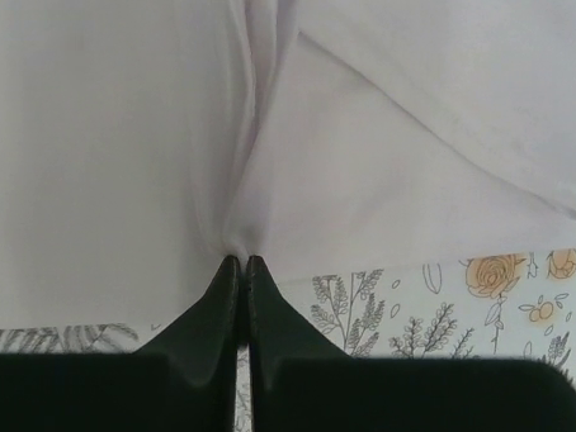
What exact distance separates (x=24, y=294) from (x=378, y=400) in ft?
0.609

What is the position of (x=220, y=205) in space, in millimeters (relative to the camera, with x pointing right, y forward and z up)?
(-25, 182, 4)

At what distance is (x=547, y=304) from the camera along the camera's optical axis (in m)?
0.256

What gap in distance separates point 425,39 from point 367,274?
0.325ft

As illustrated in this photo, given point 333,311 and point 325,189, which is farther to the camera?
point 333,311

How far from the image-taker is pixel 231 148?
181 mm

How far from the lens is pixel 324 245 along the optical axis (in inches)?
8.33

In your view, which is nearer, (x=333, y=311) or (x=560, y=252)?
(x=333, y=311)

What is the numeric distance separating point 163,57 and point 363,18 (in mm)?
73

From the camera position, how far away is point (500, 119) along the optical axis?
207mm

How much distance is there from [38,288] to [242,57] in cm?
11.6

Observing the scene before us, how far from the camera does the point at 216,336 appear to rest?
0.084 m

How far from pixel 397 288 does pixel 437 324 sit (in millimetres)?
30

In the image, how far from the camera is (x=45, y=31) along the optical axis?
6.29 inches

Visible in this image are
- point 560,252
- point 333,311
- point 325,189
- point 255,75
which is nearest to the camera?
point 255,75

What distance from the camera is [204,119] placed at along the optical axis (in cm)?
17.9

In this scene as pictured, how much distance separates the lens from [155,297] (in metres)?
0.198

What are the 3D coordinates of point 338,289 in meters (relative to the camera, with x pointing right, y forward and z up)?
(0.021, 0.221, -0.032)

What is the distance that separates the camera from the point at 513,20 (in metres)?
0.193

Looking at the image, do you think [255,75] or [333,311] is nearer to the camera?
[255,75]

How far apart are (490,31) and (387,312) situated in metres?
0.124

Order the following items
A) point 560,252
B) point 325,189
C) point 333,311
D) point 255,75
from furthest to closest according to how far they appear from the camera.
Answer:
point 560,252 > point 333,311 > point 325,189 > point 255,75

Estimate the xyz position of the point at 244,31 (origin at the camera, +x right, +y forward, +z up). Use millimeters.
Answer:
(-15, 171, 65)
